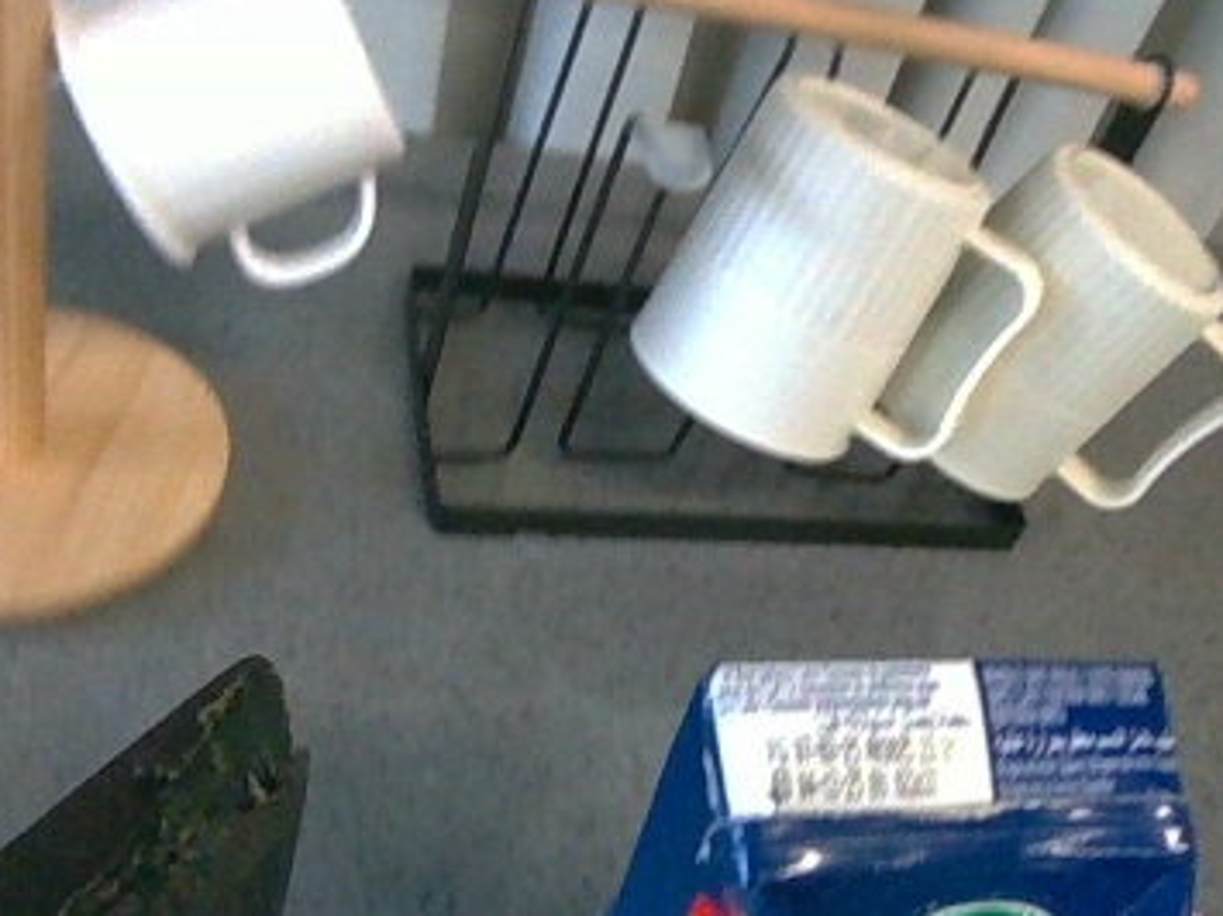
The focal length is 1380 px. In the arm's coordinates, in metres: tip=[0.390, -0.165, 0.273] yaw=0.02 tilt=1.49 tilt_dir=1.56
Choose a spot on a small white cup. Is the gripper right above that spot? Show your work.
Small white cup: at (235, 105)
Going straight down, the gripper lands: below the picture
Gap right in the picture ≈ -0.102 m
Gap up in the picture ≈ 0.247 m
Picture right, in the arm's axes = (cos(yaw), sin(yaw)) = (cos(0.02), sin(0.02)) = (1.000, 0.020)
Picture up, in the arm's axes = (-sin(yaw), cos(yaw)) = (-0.020, 1.000)
Move = gap right × picture right + gap up × picture up = -0.102 × (1.000, 0.020) + 0.247 × (-0.020, 1.000) = (-0.107, 0.245) m
Target = tip + move = (0.390, -0.165) + (-0.107, 0.245) = (0.283, 0.080) m
Length of the move = √((-0.107)² + 0.245²) = 0.267 m
Lined up (within 0.02 m)? 0.267 ≥ 0.02, so no
